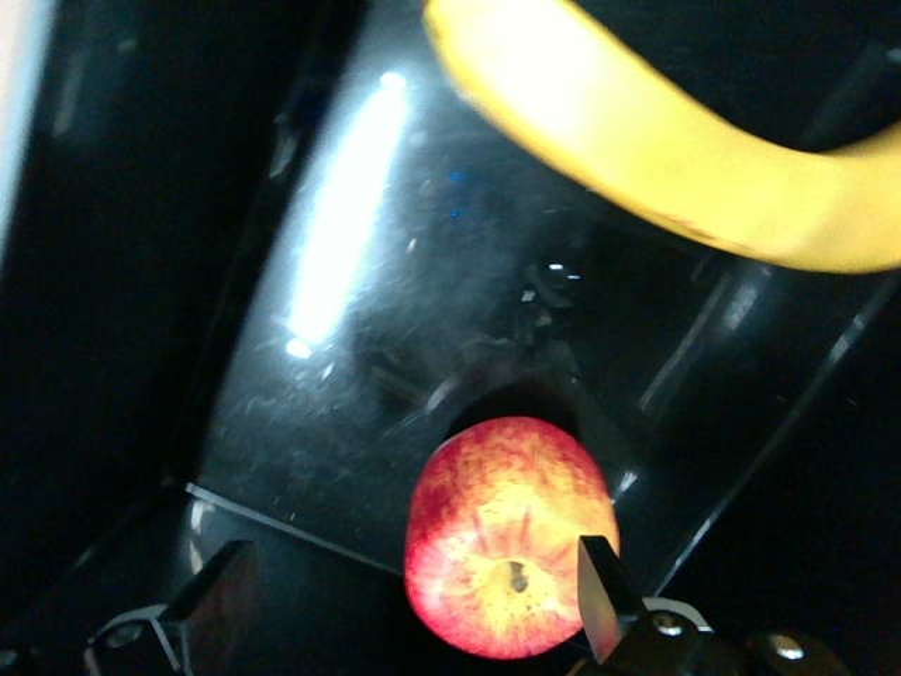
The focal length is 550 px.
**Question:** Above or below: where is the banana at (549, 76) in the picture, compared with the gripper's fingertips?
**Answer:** above

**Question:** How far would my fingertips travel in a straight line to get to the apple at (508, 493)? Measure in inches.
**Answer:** 1.3

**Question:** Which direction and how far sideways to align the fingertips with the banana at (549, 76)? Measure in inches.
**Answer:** right: 1.4

